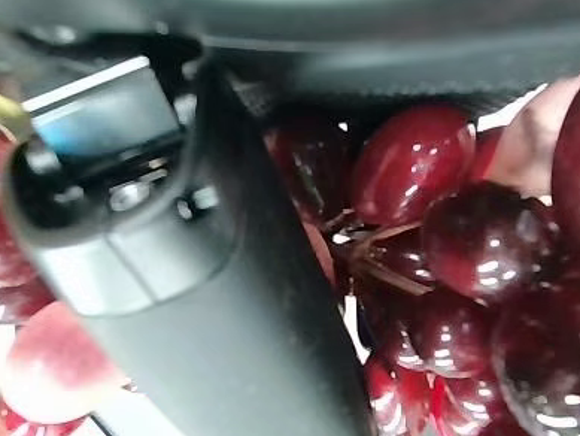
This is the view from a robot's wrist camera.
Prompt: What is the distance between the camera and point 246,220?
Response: Depth: 6.1 cm.

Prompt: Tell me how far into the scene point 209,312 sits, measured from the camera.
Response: 6.1 cm.

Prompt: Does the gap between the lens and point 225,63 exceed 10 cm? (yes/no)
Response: no

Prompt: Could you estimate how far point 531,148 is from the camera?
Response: 8.9 cm, roughly.

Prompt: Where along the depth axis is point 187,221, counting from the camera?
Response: About 5.5 cm from the camera.

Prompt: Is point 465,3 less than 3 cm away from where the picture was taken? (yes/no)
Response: no

